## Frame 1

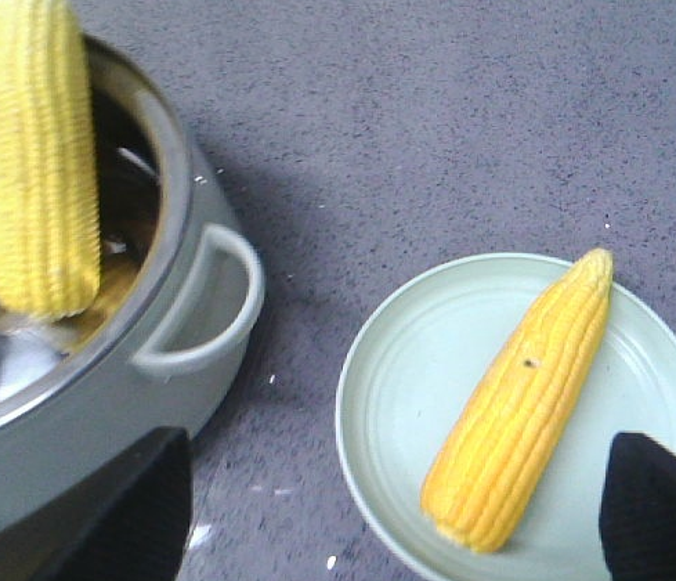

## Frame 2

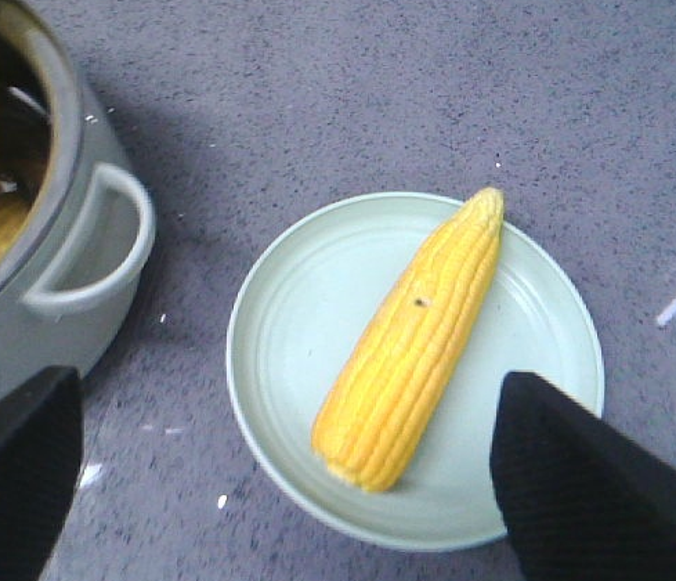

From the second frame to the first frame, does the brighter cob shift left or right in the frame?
right
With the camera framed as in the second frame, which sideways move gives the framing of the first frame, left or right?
left
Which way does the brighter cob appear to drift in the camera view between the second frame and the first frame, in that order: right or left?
right
